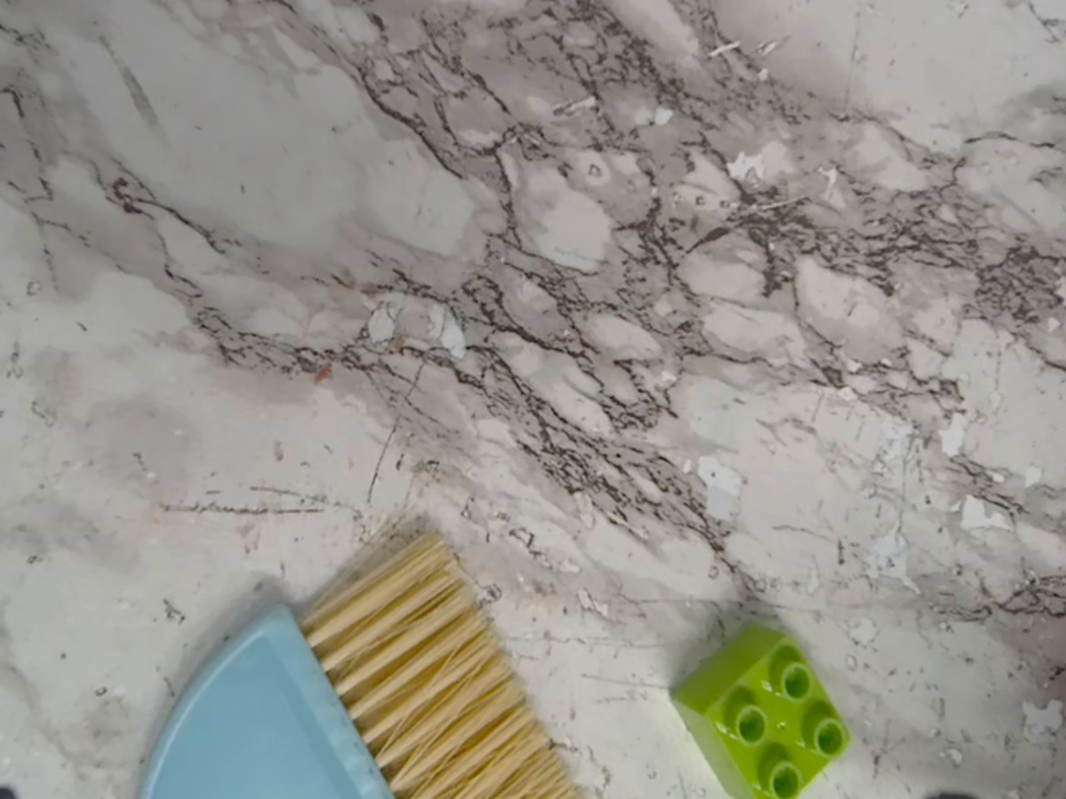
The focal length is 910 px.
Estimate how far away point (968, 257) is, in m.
0.289
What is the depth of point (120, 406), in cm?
22.3
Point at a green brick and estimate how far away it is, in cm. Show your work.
Location: (767, 728)
Edge pixels: (711, 766), (814, 675)
Span in the image = √((814 - 711)² + (766 - 675)²) = 137 px
True span ≈ 3.4 cm
Distance from the camera = focal length · true span / span in the image = 910 · 3.4 / 137 = 22.6 cm
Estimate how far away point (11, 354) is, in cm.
21.8
